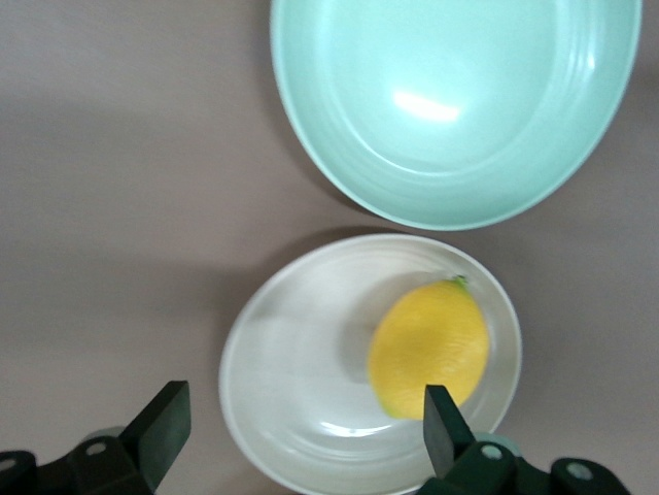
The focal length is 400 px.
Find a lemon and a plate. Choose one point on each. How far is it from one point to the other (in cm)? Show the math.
Lemon: pixel (430, 339), depth ≈ 21.7 cm
Plate: pixel (447, 112), depth ≈ 23.7 cm
Offset in the image plane ≈ 13.1 cm
Depth offset = 23.7 - 21.7 = 2.0 cm
Total distance = √(offset in the image plane² + depth offset²) = √(13.1² + 2.0²) = 13.3 cm
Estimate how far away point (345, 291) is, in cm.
26.0
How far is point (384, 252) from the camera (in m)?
0.250
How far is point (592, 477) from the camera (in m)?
0.093
